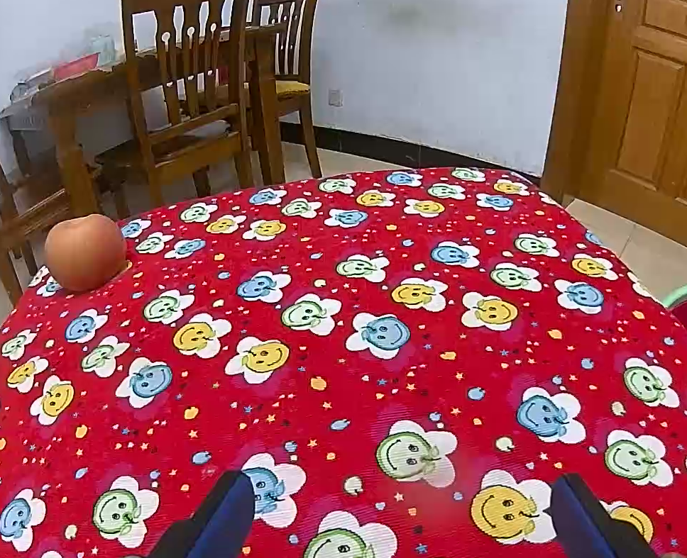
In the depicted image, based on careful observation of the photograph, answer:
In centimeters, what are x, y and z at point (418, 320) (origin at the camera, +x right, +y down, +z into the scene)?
(4.6, 2.5, 26.4)

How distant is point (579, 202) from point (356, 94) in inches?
46.02

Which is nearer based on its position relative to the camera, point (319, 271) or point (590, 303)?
point (590, 303)

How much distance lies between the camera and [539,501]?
156 millimetres

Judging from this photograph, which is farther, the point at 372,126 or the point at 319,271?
the point at 372,126

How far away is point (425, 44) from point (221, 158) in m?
1.025

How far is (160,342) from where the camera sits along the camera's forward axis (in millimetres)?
269

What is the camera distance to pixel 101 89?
953mm

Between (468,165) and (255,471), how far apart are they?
1.830 m

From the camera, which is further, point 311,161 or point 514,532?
point 311,161

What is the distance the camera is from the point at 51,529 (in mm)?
159

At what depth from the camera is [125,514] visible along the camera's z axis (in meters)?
0.168

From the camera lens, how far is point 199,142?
1.227 meters

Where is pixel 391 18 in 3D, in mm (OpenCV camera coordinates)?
(165, -1186, 1712)

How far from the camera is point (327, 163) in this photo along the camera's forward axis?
6.969 feet

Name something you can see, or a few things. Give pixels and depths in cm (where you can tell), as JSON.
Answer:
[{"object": "cluttered wooden table", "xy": [78, 81]}, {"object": "red smiley-flower cloth", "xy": [382, 330], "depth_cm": 25.9}, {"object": "apple", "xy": [84, 252], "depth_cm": 32.4}]

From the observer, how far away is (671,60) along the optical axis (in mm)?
1168

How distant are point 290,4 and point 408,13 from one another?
0.501m
